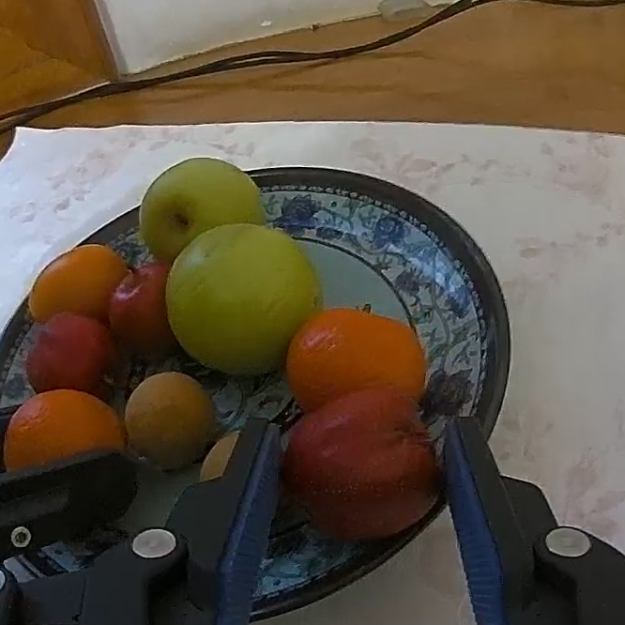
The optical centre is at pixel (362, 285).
Input: in camera coordinates (x right, y down, z forward), what is the position of the red apple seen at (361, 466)? use centimeters.
Output: (-0.1, 3.5, 10.9)
